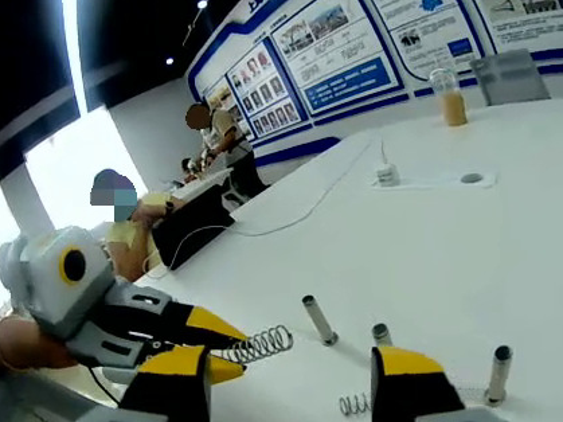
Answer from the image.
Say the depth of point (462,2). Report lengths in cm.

121.7

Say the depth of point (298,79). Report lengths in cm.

281.0

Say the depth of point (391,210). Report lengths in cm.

43.8

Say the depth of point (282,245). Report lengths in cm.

51.2

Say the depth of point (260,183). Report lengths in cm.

272.3

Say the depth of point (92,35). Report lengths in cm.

238.6

